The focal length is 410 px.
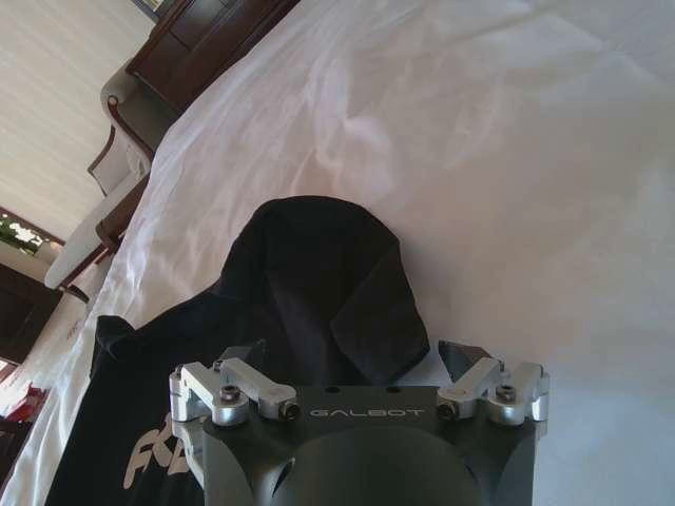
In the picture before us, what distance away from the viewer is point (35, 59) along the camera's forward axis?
2.986m

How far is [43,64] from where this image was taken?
3012 millimetres

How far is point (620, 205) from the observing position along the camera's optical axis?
0.219 m

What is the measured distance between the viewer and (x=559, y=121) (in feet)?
0.920

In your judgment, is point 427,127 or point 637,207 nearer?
point 637,207

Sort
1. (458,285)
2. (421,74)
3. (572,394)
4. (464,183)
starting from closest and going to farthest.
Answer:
(572,394) → (458,285) → (464,183) → (421,74)

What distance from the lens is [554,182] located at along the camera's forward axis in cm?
25.8

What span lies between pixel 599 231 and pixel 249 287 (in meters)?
0.271

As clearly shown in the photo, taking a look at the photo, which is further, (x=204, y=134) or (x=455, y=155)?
(x=204, y=134)

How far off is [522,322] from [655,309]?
0.192 feet

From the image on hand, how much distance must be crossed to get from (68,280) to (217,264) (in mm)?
3628

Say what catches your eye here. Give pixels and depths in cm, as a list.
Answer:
- sleeve [382, 322]: 24.1 cm
- duvet [506, 158]: 29.6 cm

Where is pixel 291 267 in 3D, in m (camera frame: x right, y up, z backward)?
(-0.034, -0.009, -0.346)

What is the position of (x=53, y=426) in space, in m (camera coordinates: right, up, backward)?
(-0.415, -0.254, -0.609)

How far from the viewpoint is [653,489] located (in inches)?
5.60

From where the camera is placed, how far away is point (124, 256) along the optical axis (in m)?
0.924

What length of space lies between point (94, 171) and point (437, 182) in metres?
3.845

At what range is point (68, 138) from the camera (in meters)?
3.394
